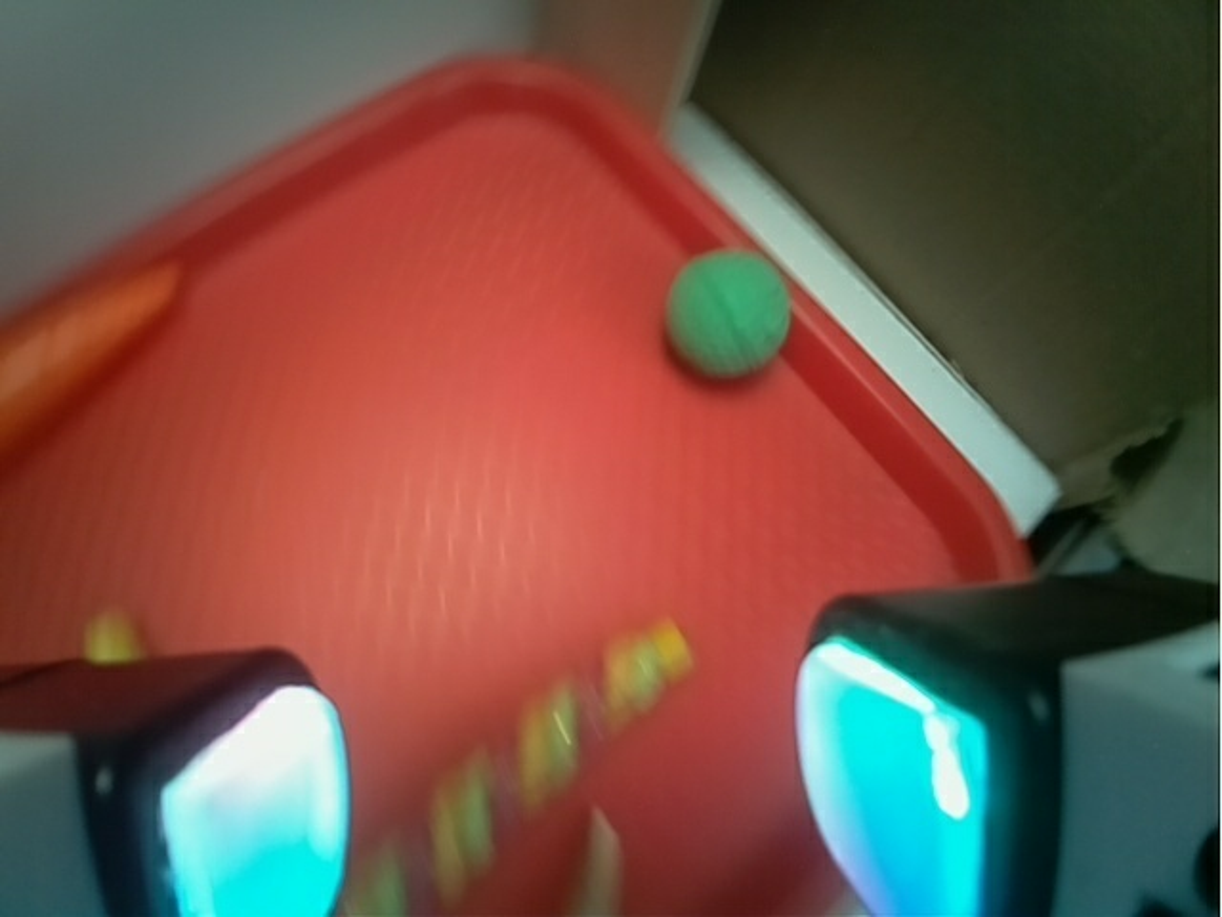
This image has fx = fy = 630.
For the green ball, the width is 0.04 m.
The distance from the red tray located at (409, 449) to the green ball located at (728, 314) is 0.12 m.
